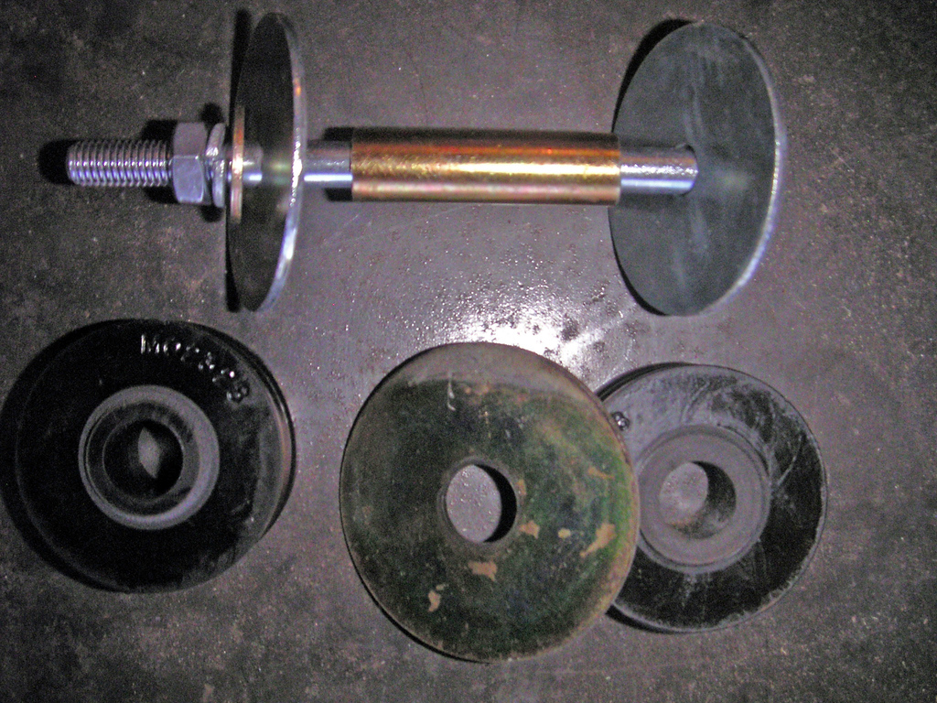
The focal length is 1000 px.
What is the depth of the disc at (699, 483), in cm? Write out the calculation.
Opposite edges: (709, 365), (709, 629)
Physical size ≈ 7.5 cm
Size in pixels = 629 - 365 = 264 px
Depth = focal length · physical size / size in pixels = 1000 · 7.5 / 264 = 28.4 cm
